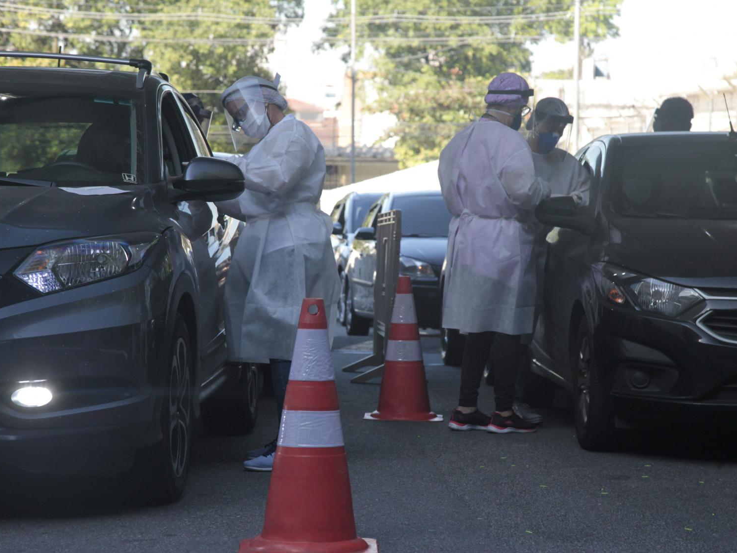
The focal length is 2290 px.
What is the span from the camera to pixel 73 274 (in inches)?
309

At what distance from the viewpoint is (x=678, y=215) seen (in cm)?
1199

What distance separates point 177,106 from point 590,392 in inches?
96.7

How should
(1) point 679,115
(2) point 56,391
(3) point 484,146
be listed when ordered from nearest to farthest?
(2) point 56,391, (3) point 484,146, (1) point 679,115

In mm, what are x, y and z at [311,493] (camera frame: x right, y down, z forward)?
(-184, 701, 7389)

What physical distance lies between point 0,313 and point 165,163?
2.54 metres

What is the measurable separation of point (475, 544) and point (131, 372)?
1329mm

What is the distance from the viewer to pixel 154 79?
34.4 feet

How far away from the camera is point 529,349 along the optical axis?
567 inches

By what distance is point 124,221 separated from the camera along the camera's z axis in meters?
8.35

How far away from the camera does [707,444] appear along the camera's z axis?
1197 cm

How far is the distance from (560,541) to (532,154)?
16.9 ft

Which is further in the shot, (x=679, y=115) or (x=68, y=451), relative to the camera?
(x=679, y=115)

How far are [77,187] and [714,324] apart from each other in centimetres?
308

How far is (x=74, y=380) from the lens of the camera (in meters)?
7.71

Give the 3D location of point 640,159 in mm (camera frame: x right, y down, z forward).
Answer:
(1502, -647, 12654)

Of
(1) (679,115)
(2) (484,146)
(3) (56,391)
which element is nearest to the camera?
(3) (56,391)

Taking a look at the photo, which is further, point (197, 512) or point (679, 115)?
point (679, 115)

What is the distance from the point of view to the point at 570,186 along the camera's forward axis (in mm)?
13322

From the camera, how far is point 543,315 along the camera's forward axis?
539 inches

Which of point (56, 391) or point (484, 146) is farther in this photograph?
point (484, 146)

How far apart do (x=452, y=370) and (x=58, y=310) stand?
11.2 m

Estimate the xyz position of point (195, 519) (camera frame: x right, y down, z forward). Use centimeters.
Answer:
(-64, 89, 844)
